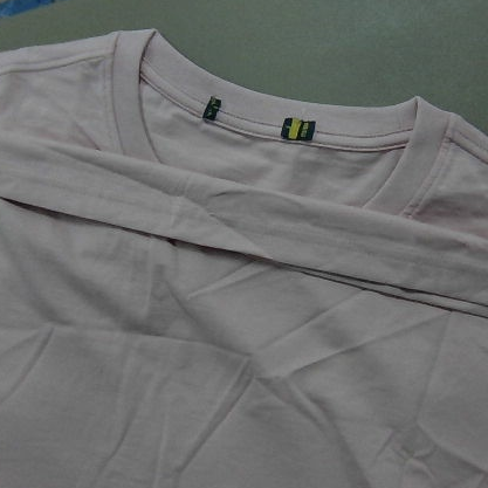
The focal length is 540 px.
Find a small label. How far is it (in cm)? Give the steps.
Location: (295, 130)
Edge pixels: (282, 127), (313, 132)
Size in the image = √((313 − 282)² + (132 − 127)²) = 31 px
Actual size ≈ 1.7 cm
Depth = focal length × actual size ÷ size in the image = 540 × 1.7 ÷ 31 = 29.6 cm
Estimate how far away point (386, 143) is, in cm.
28.5
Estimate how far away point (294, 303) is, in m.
0.285
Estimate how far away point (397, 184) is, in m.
0.283
